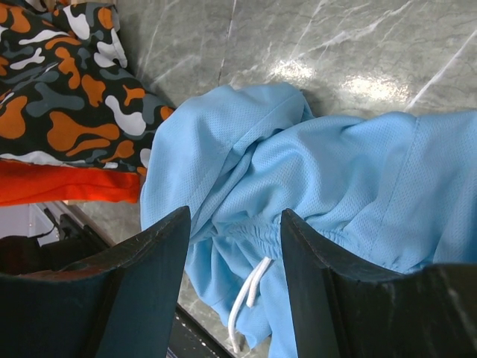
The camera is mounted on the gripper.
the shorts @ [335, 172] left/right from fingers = Right by 6.7 centimetres
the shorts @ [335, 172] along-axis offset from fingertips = 4.9 centimetres
